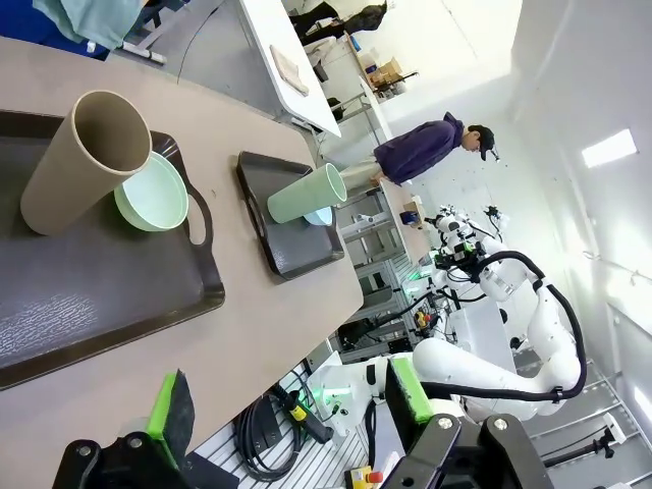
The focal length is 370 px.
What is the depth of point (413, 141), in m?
2.661
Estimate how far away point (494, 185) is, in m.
4.313
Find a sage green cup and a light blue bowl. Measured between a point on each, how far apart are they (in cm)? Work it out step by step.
Sage green cup: pixel (320, 188), depth ~ 73.4 cm
Light blue bowl: pixel (150, 199), depth ~ 46.8 cm
Gap across the image ~ 24.1 cm
Depth gap = 73.4 - 46.8 = 26.6 cm
Total distance = sqrt(gap across the image**2 + depth gap**2) = sqrt(24.1**2 + 26.6**2) = 35.9 cm
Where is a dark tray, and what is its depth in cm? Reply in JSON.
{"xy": [89, 289], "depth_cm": 36.6}
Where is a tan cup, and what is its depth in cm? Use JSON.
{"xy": [100, 145], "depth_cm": 31.9}
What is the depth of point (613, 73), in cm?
163.7
